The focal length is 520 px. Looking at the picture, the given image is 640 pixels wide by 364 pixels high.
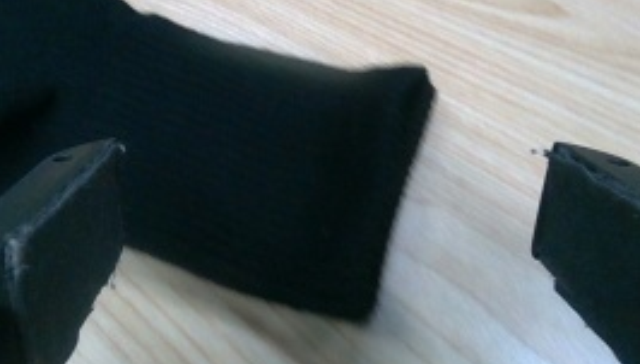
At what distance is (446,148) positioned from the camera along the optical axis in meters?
0.159

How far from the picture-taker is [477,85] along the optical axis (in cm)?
17.1

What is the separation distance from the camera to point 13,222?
0.065 meters

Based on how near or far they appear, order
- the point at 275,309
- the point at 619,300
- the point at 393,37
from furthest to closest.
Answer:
the point at 393,37 > the point at 275,309 > the point at 619,300

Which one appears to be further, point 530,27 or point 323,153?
point 530,27

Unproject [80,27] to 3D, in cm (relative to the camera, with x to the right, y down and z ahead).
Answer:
(-8.4, -5.4, 17.3)

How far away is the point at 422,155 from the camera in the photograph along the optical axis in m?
0.158

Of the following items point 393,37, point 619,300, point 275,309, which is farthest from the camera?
point 393,37

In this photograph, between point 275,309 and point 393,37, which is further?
point 393,37

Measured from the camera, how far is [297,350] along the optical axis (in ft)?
0.428

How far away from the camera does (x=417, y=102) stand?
0.161 m

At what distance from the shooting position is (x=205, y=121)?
0.154 meters

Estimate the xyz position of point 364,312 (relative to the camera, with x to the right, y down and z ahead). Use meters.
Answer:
(0.011, 0.032, 0.135)

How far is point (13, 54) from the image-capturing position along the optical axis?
0.167 m

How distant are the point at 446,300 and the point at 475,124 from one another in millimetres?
56

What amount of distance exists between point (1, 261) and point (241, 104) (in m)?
0.103

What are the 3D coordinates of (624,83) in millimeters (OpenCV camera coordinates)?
(96, -32, 172)

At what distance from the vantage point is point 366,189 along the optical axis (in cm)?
14.5

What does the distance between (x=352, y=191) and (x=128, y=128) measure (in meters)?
0.070

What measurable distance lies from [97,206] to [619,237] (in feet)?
0.266

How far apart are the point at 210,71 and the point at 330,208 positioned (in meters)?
0.060

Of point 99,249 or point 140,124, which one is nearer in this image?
point 99,249

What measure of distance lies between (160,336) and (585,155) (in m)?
0.103
